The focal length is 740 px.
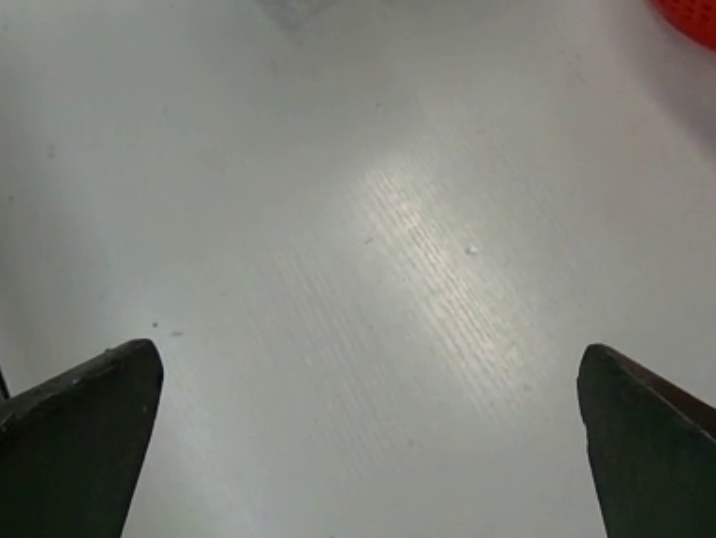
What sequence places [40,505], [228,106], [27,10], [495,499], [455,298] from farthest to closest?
[27,10] → [228,106] → [455,298] → [495,499] → [40,505]

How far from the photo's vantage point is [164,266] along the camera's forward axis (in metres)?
0.449

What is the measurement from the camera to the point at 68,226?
0.476m

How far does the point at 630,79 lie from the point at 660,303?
13.0 cm

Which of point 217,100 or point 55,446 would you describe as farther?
point 217,100

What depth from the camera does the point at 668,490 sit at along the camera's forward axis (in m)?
0.099

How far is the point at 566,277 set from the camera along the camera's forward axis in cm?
38.3

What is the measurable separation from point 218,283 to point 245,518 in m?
0.132

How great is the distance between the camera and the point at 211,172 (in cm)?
45.9

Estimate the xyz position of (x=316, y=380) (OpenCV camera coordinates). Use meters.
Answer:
(-0.022, 0.060, 0.402)

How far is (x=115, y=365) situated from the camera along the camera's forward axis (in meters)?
0.131

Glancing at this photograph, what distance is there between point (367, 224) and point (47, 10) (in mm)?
302

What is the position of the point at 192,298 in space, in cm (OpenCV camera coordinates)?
(-9.6, 1.7, 43.7)

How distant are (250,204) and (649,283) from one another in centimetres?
23.0

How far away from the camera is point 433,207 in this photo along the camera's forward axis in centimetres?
41.4

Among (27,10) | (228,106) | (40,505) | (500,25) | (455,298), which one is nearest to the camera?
(40,505)

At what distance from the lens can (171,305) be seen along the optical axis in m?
0.439

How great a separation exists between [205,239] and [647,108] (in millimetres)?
265

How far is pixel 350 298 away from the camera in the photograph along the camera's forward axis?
411mm

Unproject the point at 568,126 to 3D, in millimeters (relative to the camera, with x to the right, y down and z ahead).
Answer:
(118, -80, 407)

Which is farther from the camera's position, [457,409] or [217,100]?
[217,100]

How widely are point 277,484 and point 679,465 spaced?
32.0cm

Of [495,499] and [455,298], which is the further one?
[455,298]
